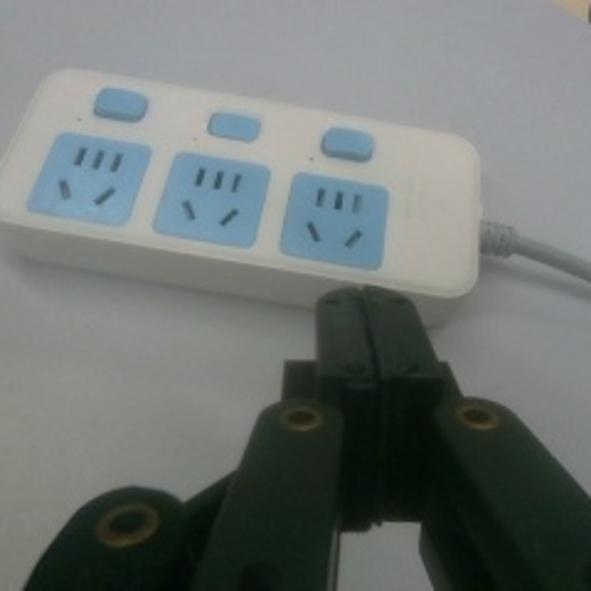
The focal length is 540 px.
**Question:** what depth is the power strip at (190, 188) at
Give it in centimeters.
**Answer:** Approximately 18.3 centimeters

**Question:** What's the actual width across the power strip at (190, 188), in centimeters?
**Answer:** Approximately 7.5 centimeters

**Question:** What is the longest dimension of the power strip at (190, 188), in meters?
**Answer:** Approximately 0.166 meters

